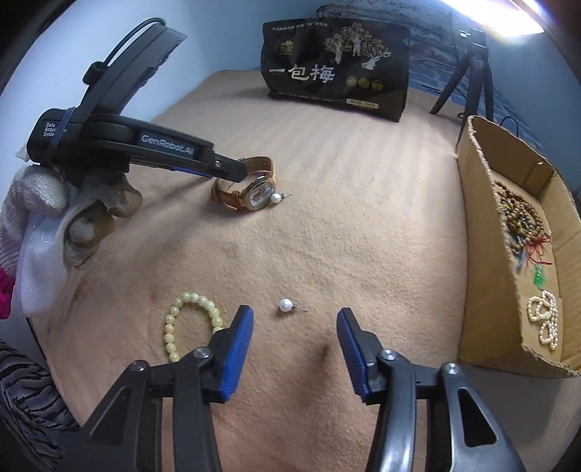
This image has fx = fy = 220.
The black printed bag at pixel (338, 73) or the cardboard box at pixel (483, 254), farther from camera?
Probably the black printed bag.
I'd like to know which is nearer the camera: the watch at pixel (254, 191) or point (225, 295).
That would be point (225, 295).
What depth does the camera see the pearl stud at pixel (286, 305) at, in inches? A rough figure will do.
6 in.
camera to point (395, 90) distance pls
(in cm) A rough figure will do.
Approximately 22 cm.
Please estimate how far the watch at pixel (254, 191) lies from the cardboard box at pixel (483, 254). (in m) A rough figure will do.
roughly 0.18 m
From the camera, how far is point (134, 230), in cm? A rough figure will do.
Estimated at 20 cm.
